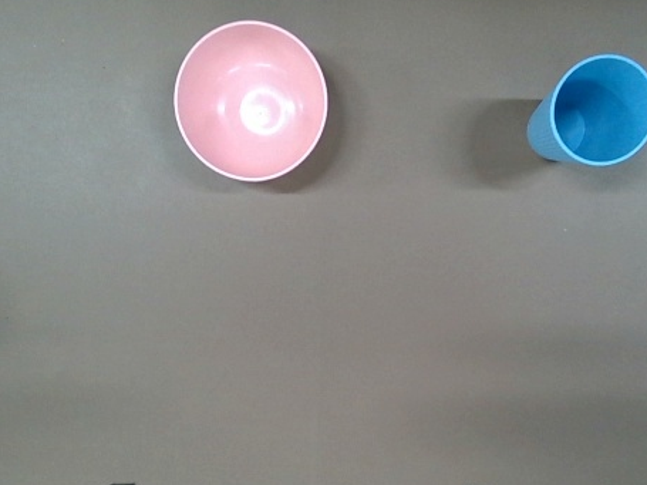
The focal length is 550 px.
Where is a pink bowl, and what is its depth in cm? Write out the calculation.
Pixel: (250, 101)
Edge pixels: (250, 22), (250, 181)
Apparent span = 181 - 22 = 159 px
Actual span ≈ 13.6 cm
Distance from the camera = focal length × actual span / apparent span = 550 × 13.6 / 159 = 47.0 cm
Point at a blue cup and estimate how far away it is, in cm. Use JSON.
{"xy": [596, 120], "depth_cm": 49.7}
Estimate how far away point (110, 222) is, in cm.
55.5
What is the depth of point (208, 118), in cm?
51.0
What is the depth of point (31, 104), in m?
0.540
